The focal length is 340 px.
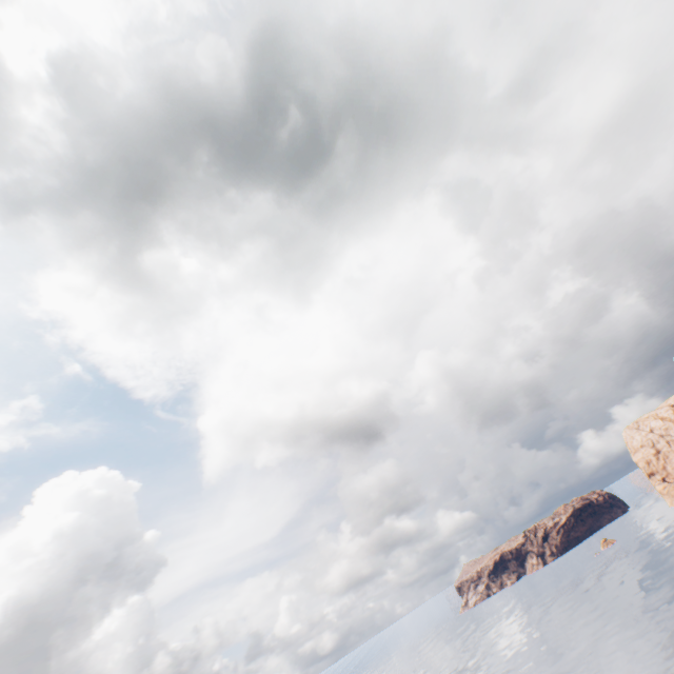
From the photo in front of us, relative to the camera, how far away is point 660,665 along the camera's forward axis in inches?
1813

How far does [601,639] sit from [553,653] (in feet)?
39.5

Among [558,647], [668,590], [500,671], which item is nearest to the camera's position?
[668,590]

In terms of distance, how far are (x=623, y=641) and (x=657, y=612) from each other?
8.78m

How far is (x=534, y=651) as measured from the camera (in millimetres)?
75625

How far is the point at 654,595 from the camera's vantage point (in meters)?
65.9

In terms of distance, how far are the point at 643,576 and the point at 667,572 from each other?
279 inches

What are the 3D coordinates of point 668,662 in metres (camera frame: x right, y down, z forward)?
(44.78, 44.07, 45.56)

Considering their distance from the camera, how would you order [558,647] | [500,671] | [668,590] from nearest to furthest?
[668,590] < [558,647] < [500,671]

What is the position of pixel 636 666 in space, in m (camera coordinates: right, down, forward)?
(43.62, 47.91, 49.06)

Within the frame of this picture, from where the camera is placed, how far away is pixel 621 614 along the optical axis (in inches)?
2630

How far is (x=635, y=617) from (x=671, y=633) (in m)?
13.8

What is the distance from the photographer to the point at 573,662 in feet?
199

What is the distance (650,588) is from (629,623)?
47.1 feet

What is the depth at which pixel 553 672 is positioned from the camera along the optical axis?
2434 inches

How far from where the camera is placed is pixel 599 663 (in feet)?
181

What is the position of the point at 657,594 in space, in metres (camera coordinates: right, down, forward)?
(62.33, 50.05, 65.50)

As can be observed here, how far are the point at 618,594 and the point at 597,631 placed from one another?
16671mm

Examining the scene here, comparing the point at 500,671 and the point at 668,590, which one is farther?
the point at 500,671

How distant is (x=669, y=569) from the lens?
7319cm

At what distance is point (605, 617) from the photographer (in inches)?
2756
